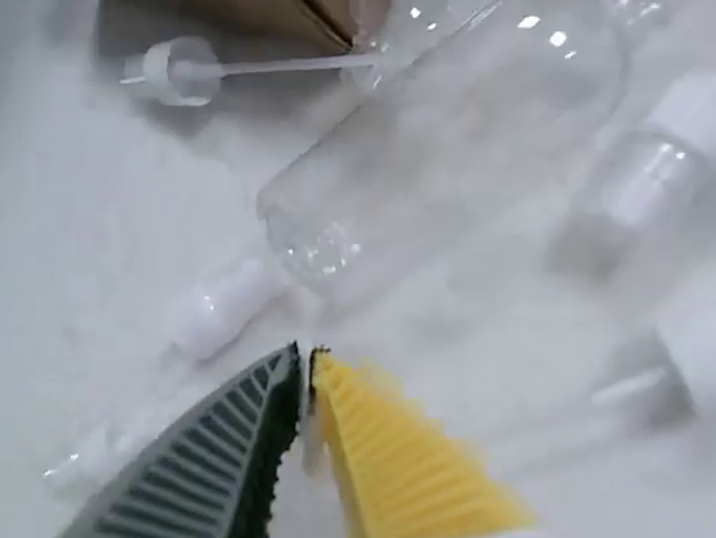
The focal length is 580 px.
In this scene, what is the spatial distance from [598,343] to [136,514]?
11.7 cm

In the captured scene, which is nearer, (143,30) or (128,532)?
(128,532)

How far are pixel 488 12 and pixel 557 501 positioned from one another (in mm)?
137

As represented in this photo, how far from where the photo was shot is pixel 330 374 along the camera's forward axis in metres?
0.130

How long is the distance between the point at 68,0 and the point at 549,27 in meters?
0.209

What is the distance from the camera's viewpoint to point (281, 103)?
0.201m

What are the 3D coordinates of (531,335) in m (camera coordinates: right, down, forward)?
(0.046, 0.018, 0.158)

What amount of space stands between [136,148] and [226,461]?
0.168 metres

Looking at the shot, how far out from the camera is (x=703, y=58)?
0.150 metres

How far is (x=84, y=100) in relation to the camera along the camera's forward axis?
0.794 ft

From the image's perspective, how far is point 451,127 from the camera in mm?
174

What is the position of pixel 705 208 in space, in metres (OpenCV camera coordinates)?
(0.084, -0.015, 0.146)

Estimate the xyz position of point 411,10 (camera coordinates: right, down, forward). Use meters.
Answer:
(0.017, -0.080, 0.183)

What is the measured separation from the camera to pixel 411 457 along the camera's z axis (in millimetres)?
103

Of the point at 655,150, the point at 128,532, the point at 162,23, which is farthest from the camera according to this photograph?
the point at 162,23

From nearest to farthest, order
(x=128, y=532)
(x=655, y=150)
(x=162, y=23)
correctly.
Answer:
(x=128, y=532) < (x=655, y=150) < (x=162, y=23)

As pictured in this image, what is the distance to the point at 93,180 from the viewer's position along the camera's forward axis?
0.234 meters

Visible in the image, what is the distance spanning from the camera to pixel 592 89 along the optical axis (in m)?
0.160

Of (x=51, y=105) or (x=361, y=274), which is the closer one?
(x=361, y=274)

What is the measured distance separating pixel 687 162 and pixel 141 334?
17.9 centimetres

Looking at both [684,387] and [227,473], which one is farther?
[684,387]

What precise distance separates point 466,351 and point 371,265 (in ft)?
0.126

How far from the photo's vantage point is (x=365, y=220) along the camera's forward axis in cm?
18.2
